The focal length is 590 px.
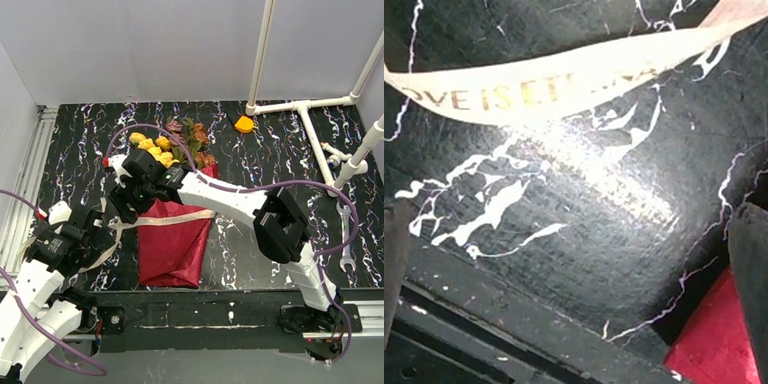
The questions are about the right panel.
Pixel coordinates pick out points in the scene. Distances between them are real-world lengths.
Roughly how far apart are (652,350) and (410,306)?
115 mm

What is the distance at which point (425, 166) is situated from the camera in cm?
23.8

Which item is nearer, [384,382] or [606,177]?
[606,177]

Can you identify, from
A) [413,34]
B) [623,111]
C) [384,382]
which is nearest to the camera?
[413,34]

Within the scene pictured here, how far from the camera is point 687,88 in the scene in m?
0.240

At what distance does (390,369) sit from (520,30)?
0.163 m

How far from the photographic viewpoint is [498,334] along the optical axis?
0.279m

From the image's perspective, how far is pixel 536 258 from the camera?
0.262 metres

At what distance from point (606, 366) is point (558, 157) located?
0.114 m

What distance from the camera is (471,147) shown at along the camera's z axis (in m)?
0.237

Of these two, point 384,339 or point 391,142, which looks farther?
point 391,142

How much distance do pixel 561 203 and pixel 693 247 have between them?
65 mm

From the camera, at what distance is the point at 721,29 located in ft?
0.711

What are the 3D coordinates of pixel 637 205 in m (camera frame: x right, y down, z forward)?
(0.026, 0.005, 0.258)

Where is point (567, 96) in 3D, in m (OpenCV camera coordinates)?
(-0.003, -0.035, 0.218)

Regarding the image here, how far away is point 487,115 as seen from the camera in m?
0.217

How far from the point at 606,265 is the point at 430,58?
118mm

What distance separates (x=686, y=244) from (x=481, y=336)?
10.3 cm

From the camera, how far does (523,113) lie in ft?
0.721

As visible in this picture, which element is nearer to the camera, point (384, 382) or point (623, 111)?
point (623, 111)

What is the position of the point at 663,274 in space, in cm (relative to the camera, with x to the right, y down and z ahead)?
(4.0, 3.7, 27.5)

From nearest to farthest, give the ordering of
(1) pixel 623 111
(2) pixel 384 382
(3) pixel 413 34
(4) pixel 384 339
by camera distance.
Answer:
(4) pixel 384 339
(3) pixel 413 34
(1) pixel 623 111
(2) pixel 384 382

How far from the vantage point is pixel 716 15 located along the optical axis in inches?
8.99
